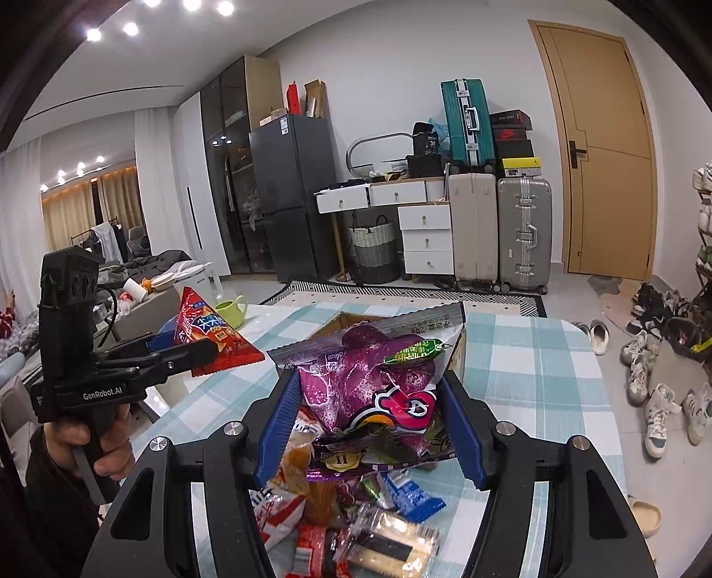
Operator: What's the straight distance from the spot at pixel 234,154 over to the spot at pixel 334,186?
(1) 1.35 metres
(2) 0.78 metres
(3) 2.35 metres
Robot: (1) 1.35 metres
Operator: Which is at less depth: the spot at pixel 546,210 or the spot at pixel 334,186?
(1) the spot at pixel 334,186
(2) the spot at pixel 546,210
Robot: (2) the spot at pixel 546,210
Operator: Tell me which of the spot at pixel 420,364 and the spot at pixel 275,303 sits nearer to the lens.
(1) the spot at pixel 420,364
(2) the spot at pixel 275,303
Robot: (1) the spot at pixel 420,364
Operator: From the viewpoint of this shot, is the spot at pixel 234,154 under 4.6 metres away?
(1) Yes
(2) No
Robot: (1) Yes
